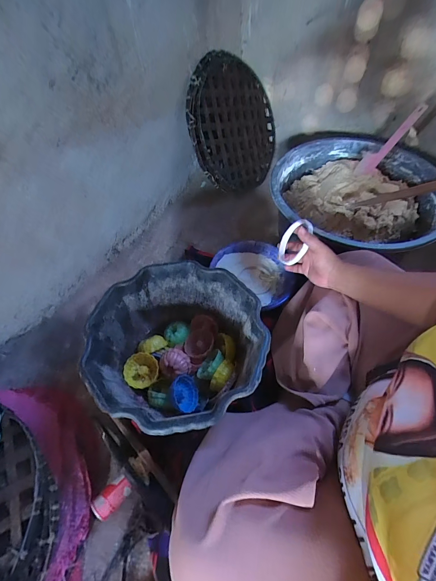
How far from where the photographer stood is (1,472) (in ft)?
1.492

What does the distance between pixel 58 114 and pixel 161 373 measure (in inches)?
19.97

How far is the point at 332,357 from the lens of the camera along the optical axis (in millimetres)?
491

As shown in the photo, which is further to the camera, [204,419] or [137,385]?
[137,385]

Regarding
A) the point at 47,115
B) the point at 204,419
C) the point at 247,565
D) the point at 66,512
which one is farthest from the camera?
the point at 47,115

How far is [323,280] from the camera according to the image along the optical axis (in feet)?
1.695

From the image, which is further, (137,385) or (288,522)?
(137,385)

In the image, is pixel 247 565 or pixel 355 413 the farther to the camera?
pixel 355 413

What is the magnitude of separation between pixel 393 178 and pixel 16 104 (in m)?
0.846

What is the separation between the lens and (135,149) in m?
0.707

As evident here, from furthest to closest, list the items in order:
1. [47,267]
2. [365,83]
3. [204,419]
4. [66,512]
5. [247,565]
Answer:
1. [365,83]
2. [47,267]
3. [66,512]
4. [204,419]
5. [247,565]

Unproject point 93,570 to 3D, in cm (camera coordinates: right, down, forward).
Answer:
(-19.2, 43.5, 44.6)

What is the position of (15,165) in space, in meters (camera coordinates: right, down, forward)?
(-0.348, -0.215, 0.494)

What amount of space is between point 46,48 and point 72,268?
41.3 centimetres

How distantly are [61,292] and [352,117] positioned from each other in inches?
36.80

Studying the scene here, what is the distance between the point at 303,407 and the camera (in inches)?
19.00

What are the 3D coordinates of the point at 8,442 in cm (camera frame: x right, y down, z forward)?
(-34.6, 25.1, 47.5)

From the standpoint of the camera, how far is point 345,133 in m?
0.905

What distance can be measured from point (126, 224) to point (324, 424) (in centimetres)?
66.8

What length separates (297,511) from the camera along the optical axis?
0.330 m

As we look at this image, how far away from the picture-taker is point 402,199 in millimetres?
675

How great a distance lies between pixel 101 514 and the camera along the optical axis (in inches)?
17.37

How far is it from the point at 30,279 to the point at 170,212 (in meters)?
0.429
